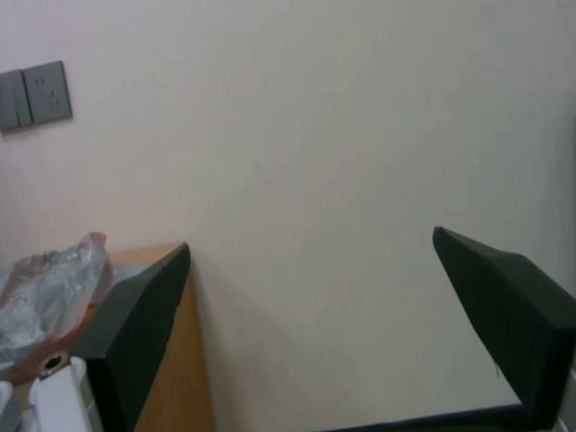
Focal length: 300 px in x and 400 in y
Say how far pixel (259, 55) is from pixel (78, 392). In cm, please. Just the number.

64.0

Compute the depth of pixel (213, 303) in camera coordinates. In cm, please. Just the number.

70.3

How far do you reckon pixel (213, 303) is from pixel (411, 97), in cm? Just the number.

55.6

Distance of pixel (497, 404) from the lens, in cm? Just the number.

70.7

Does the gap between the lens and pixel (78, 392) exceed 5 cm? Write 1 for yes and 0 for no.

1

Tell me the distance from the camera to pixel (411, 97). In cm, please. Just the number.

63.4

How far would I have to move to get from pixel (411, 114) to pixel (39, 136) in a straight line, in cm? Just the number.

82.3

